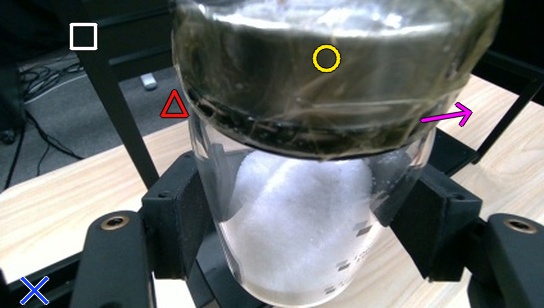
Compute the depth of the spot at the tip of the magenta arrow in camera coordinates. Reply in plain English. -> The camera's distance to the spot at the tip of the magenta arrow comes out to 0.427 meters.
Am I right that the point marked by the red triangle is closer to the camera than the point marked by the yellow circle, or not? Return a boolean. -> false
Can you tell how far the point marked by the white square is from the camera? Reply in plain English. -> Seen from the camera, the point marked by the white square lies at a depth of 0.118 meters.
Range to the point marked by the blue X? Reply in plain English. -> The point marked by the blue X has a depth from the camera of 0.061 meters.
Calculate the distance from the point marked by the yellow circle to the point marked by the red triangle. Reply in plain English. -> The distance from the point marked by the yellow circle to the point marked by the red triangle is 1.487 meters.
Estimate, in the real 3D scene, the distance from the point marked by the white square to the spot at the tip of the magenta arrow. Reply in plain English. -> The segment joining the point marked by the white square and the spot at the tip of the magenta arrow has a length of 0.495 meters.
